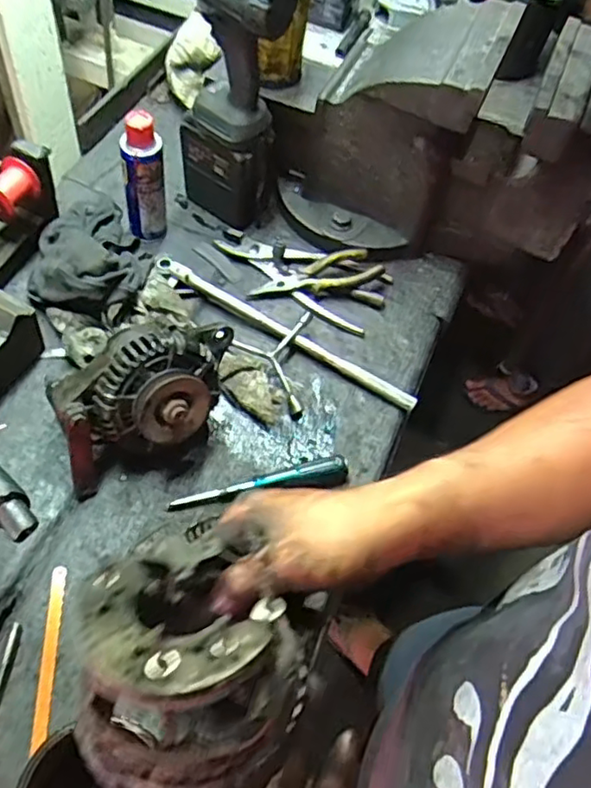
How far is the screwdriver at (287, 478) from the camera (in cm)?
69.1
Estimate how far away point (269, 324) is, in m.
0.79
